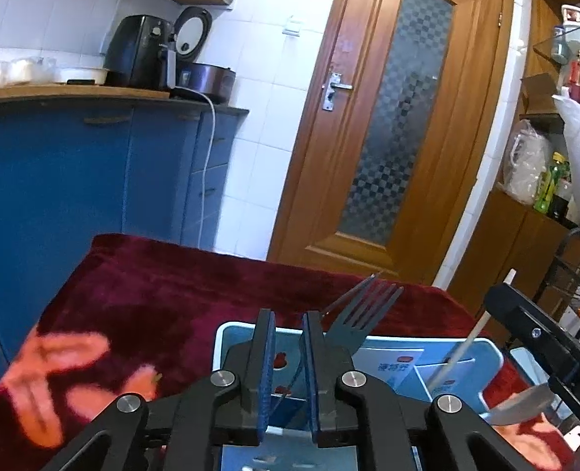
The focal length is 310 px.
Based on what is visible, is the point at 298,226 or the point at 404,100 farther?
the point at 298,226

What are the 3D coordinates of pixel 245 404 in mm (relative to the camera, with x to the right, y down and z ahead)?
(-12, 46, 74)

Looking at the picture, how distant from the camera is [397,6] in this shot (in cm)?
104.9

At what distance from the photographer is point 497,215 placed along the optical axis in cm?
103.4

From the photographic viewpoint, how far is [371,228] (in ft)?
4.733

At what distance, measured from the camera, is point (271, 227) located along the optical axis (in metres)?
1.547

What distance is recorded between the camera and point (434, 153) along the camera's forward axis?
1.261 metres

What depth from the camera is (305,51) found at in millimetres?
1228

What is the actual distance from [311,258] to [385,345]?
1.353m

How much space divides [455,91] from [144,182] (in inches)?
51.96

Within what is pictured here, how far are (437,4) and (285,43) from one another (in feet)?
2.518

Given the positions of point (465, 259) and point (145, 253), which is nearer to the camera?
point (145, 253)

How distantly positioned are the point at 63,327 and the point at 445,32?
1615mm

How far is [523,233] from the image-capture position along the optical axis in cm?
81.5

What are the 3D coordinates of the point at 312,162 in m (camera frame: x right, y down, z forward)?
(0.102, -0.332, 1.377)

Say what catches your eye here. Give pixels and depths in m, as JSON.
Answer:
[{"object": "light blue organizer box", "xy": [493, 359], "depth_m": 0.175}, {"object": "dark grey fork", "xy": [356, 322], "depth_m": 0.156}]

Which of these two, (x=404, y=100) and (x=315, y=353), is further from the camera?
(x=404, y=100)

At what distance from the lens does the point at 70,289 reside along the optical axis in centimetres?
26.9
